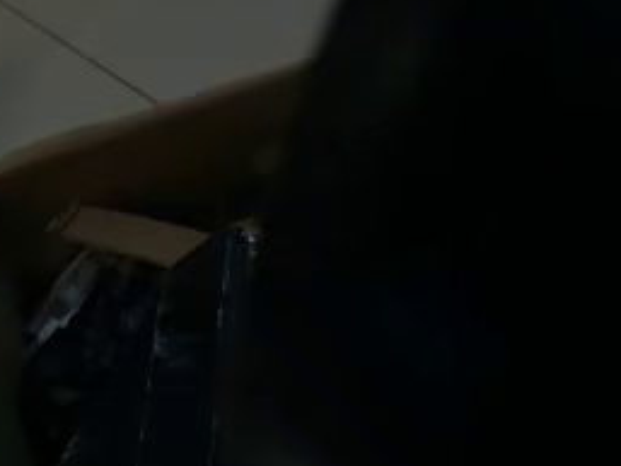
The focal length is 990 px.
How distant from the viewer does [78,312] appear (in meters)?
0.661

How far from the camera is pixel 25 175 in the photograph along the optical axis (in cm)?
66.1

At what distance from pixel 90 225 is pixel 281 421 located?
2.053 ft

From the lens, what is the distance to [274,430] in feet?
0.235

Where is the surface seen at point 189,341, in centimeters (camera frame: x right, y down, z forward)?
(-1.1, 1.0, 8.9)

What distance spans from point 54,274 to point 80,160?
4.30 inches

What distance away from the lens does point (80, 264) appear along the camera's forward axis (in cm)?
69.2

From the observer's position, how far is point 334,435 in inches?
2.63

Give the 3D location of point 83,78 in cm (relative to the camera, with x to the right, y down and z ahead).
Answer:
(-22.0, -14.9, 92.2)

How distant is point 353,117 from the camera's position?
6.3 cm

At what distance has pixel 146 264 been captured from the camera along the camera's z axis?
659 millimetres

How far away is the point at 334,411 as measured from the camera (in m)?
0.067

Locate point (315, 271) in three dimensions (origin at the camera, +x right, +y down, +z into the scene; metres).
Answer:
(0.000, 0.003, 0.066)

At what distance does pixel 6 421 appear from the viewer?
61.8 cm
